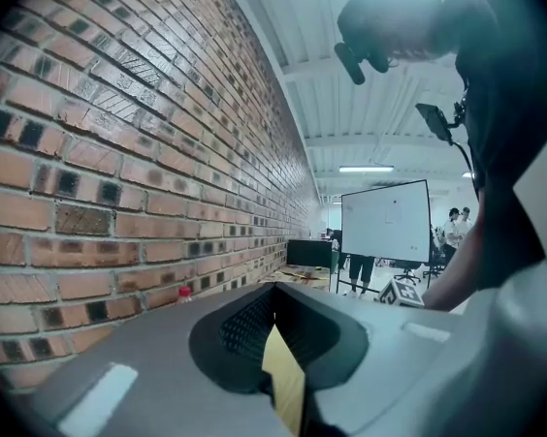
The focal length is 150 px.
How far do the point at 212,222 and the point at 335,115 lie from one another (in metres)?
2.518

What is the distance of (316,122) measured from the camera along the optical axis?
7.151 feet

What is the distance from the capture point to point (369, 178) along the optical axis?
3.223 metres

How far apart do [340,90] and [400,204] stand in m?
1.640

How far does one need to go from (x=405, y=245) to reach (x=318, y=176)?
2772 mm

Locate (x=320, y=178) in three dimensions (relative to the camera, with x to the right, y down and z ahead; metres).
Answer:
(1.196, -1.016, 3.542)

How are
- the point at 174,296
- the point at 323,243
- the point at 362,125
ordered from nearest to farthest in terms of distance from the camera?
the point at 174,296 < the point at 323,243 < the point at 362,125

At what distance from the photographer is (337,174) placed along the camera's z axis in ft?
11.222

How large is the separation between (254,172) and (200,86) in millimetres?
480

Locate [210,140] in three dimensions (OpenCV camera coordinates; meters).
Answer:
(-0.223, -0.273, 0.460)

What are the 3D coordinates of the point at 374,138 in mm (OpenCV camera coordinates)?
(1881, -1499, 2170)

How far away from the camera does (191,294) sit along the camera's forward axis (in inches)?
15.90

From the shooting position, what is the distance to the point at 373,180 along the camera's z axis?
334.7 cm

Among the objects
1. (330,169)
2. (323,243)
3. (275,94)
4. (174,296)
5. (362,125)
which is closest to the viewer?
(174,296)

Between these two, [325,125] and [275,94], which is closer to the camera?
[275,94]

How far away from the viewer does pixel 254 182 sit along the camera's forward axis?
0.779 meters

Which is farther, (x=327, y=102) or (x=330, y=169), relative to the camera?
(x=330, y=169)

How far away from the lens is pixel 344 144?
236.2 centimetres

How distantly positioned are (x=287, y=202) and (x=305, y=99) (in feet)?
5.312

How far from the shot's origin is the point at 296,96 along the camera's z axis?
1668 millimetres

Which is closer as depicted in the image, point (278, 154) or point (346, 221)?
point (278, 154)

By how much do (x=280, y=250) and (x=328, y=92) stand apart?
211.5cm

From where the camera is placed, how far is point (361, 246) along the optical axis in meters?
1.542
